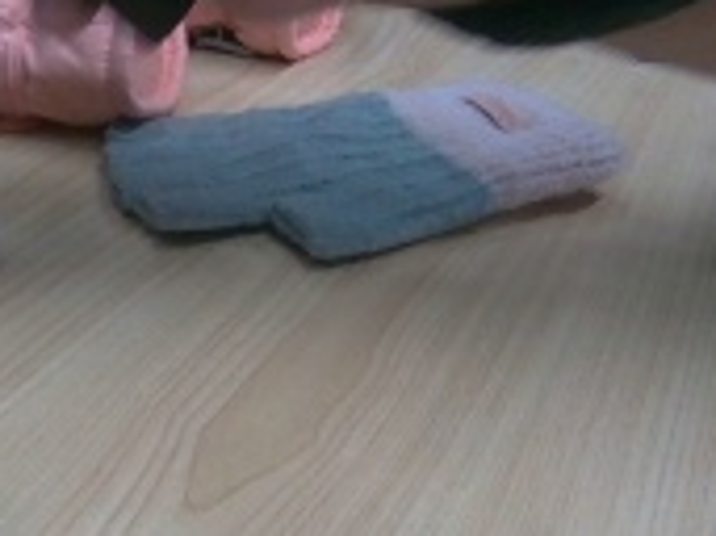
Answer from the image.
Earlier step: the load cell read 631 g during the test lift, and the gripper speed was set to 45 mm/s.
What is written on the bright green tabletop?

The tabletop isn't bright green; it is a pale wood-grain colour, and no writing can be seen on it.

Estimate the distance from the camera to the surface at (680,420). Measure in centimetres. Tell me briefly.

The surface at (680,420) sits about 21.9 centimeters away.

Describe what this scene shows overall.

A knitted, two-toned piece of handwear lies on a light surface with a wood-grain pattern. Some puffy pink fabric and dark shapes are partly visible along the top edge, and the picture is rather blurry.

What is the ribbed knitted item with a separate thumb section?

It is a mitten.

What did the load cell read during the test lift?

631 g

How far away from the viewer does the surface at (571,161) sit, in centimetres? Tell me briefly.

I'd say 30.7 centimeters.

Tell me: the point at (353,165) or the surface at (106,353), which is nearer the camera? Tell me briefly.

The surface at (106,353) sits closer.

